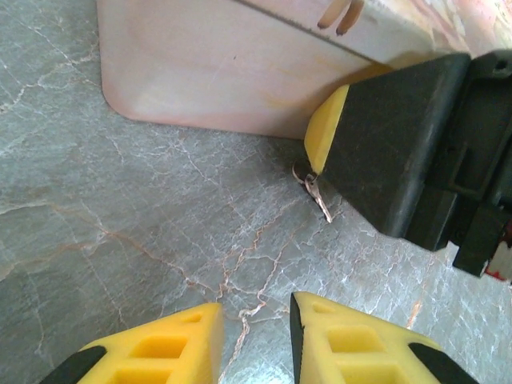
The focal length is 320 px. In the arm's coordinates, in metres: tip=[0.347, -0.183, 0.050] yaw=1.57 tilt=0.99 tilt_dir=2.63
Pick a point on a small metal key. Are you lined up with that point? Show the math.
Small metal key: pixel (315, 190)
Where the gripper would land if lowered vertically: (199, 310)
Offset right in the image ≈ 0.067 m
Offset up in the image ≈ 0.064 m
Image right, in the arm's axes = (cos(yaw), sin(yaw)) = (cos(1.57), sin(1.57)) = (0.001, 1.000)
Image up, in the arm's axes = (-sin(yaw), cos(yaw)) = (-1.000, 0.001)
Move = offset right * image right + offset up * image up = 0.067 * (0.001, 1.000) + 0.064 * (-1.000, 0.001) = (-0.064, 0.067) m
Goal = tip + move = (0.347, -0.183) + (-0.064, 0.067) = (0.283, -0.116) m
Length of the move = sqrt((-0.064)^2 + 0.067^2) = 0.093 m
Lined up (within 0.02 m)? 0.093 >= 0.02, so no
